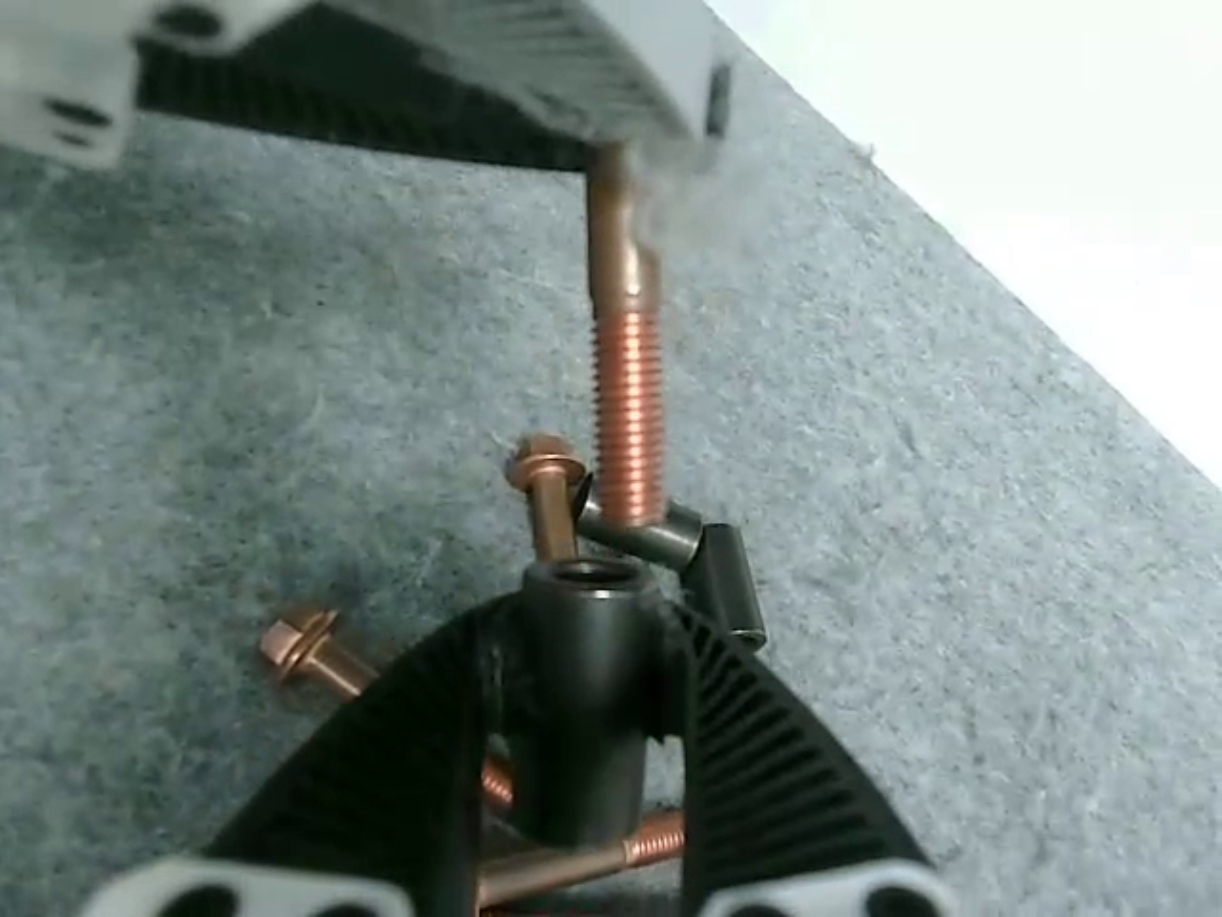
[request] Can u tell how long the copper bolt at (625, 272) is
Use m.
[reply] 0.048 m
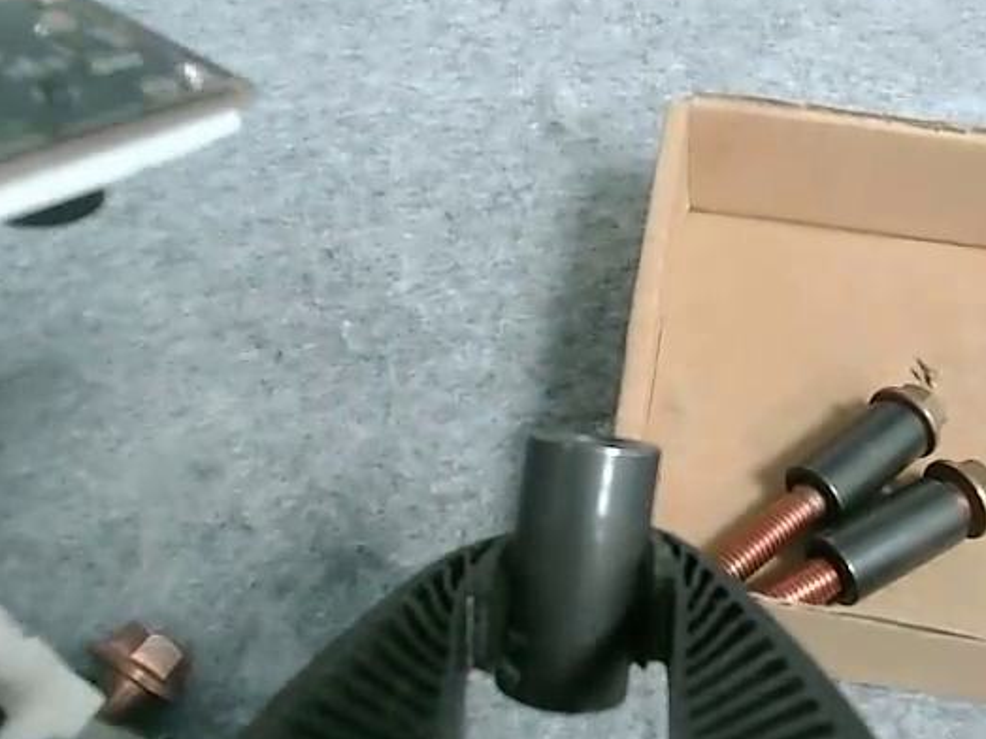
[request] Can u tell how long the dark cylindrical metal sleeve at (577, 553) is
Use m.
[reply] 0.036 m
